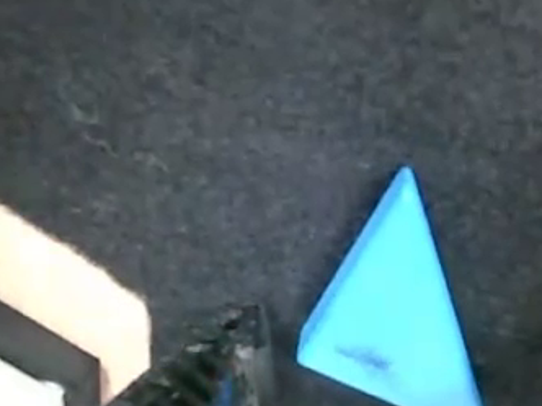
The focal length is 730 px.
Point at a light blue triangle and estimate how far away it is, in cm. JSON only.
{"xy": [400, 320], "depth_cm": 11.4}
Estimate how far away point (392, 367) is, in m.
0.118
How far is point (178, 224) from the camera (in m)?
0.113
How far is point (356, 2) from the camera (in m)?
0.096
